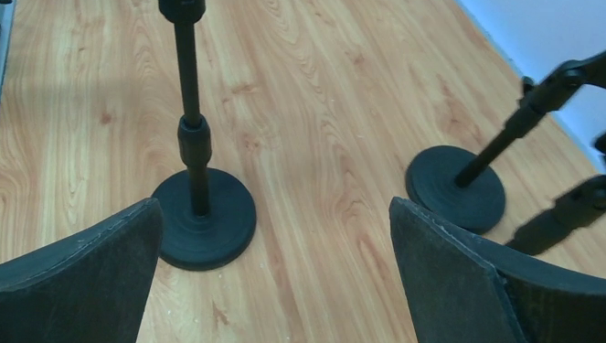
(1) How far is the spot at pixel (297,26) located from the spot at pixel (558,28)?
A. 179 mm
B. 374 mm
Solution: B.
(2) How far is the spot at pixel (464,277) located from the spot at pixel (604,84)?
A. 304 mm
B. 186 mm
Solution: A.
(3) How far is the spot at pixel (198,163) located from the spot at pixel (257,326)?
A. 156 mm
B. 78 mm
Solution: A.
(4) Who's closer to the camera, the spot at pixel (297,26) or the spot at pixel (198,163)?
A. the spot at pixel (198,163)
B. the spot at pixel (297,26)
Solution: A.
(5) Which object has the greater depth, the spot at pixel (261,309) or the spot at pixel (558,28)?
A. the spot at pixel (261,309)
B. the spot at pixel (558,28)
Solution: B.
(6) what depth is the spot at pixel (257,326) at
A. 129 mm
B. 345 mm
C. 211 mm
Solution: B.
